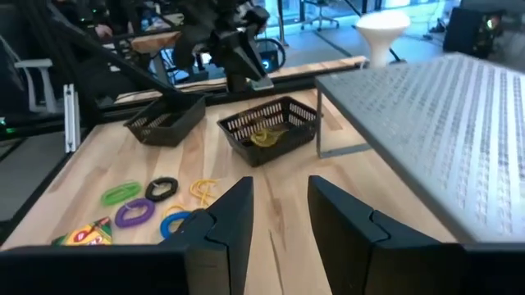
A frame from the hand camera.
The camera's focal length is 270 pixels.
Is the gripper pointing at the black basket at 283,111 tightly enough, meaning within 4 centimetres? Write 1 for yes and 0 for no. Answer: 0
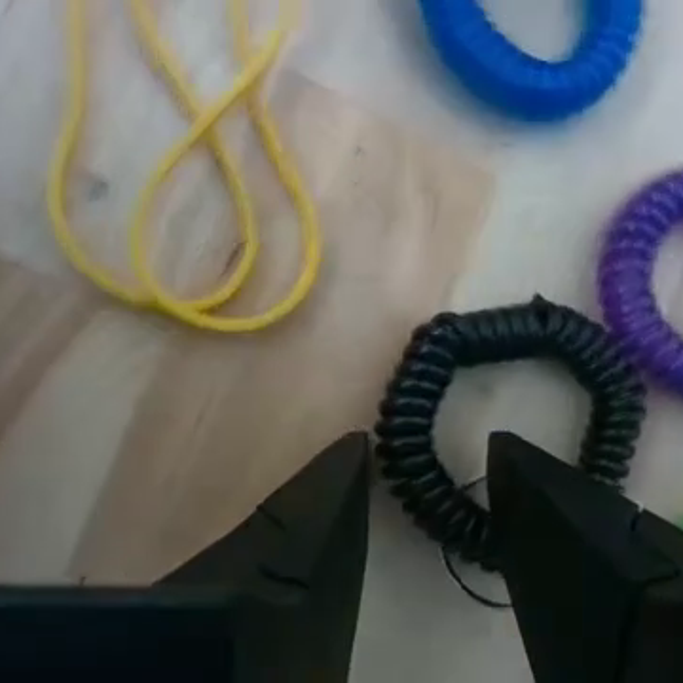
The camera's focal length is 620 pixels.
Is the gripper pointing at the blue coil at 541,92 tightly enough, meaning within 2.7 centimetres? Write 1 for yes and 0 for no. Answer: 0
